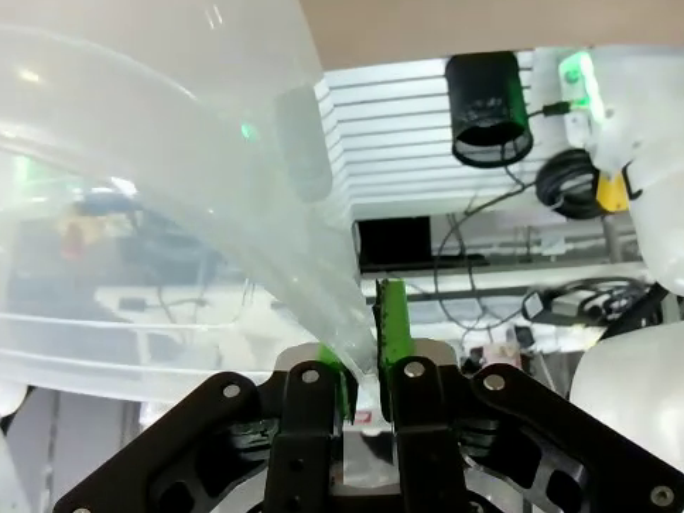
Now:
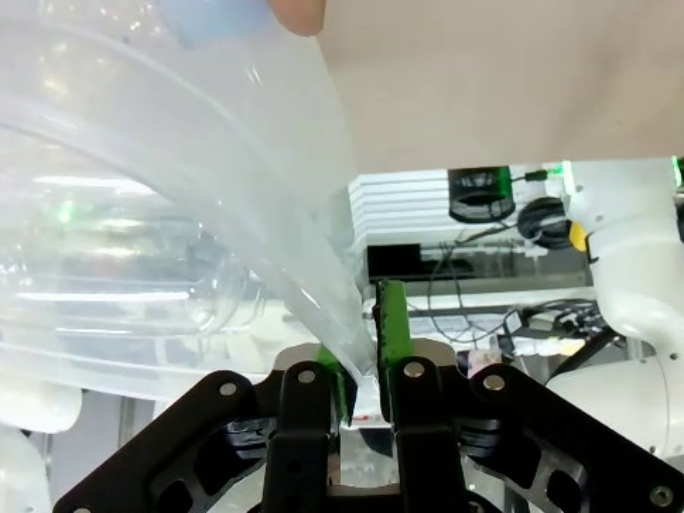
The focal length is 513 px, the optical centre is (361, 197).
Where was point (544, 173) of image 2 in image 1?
[566, 105]
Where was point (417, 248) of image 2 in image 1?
[420, 222]
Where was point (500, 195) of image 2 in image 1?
[515, 125]
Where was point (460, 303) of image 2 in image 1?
[471, 284]
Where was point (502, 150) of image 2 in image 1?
[509, 17]
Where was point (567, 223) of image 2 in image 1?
[593, 180]
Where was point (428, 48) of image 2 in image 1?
out of view
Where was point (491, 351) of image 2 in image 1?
[507, 344]
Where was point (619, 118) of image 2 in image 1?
out of view
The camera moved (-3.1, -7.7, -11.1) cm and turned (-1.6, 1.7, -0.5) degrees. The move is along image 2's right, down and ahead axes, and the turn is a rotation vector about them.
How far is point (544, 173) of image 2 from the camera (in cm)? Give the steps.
Same point in image 1: (566, 105)
Lens distortion: too large to triangulate
Estimated depth ≈ 61.0 cm
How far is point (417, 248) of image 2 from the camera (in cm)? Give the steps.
Same point in image 1: (420, 222)
Lens distortion: small
With the camera's turn undone = (420, 222) rotated by (1.6, -1.7, 0.5) degrees = (404, 208)
Disparity in y = 208 − 248 = -40 px
Pixels from centre = 208 − 197 = 11 px
Depth = (focal length × move down − pixels from centre × move ahead) ÷ disparity = (513 × (-7.7) − 11 × (-11.1)) ÷ (-40) = (-3950.1 − (-122.1)) ÷ (-40) = -3828 ÷ (-40) = 95.7 cm
